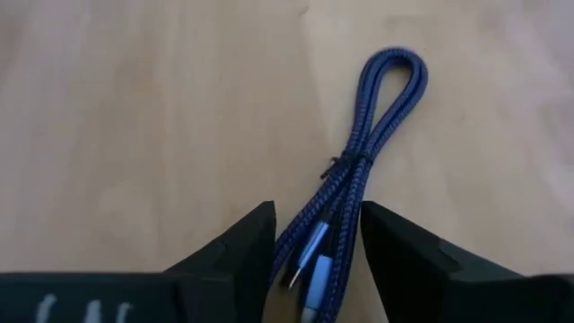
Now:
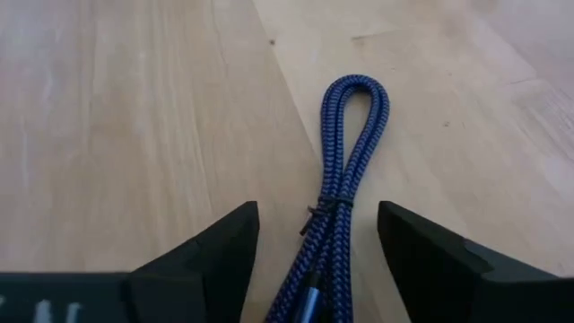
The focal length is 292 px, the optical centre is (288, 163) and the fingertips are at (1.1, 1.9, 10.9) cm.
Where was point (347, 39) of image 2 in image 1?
[380, 18]
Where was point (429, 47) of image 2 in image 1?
[464, 40]
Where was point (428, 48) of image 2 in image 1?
[462, 40]
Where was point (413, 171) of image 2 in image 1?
[422, 162]
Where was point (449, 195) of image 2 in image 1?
[448, 190]
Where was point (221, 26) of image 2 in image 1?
out of view
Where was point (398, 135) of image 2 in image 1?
[414, 126]
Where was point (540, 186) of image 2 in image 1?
[543, 193]
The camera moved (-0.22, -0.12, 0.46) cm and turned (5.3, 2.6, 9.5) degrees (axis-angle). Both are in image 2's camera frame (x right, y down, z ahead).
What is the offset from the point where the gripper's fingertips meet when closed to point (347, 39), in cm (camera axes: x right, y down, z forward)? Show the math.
In image 1: (380, 18)
Lens distortion: small
Corrected for the turn = (380, 18) rotated by (-5.3, -2.6, -9.5) degrees = (341, 40)
Parallax in x = 341 - 347 = -6 px, too small to triangulate
Depth ≈ 16.6 cm
Right of the camera = (x - centre x) · depth / focal length = (347 - 288) · 16.6 / 292 = 3.4 cm
Down from the camera = (y - centre y) · depth / focal length = (39 - 163) · 16.6 / 292 = -7.0 cm
Offset = (right, down, depth) - fingertips = (3.4, -7.0, 16.6) - (1.1, 1.9, 10.9) = (2.3, -8.9, 5.7) cm
Would the fingertips close on that exact spot? no
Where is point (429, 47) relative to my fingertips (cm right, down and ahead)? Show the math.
In image 1: (464, 40)
Lens distortion: small
Corrected for the turn = (464, 40) rotated by (-5.3, -2.6, -9.5) degrees = (421, 49)
Parallax in x = 421 - 429 = -8 px, too small to triangulate
Depth ≈ 16.6 cm
Right of the camera = (x - centre x) · depth / focal length = (429 - 288) · 16.6 / 292 = 8.0 cm
Down from the camera = (y - centre y) · depth / focal length = (47 - 163) · 16.6 / 292 = -6.6 cm
Offset = (right, down, depth) - fingertips = (8.0, -6.6, 16.6) - (1.1, 1.9, 10.9) = (6.9, -8.5, 5.7) cm
Would the fingertips close on that exact spot? no
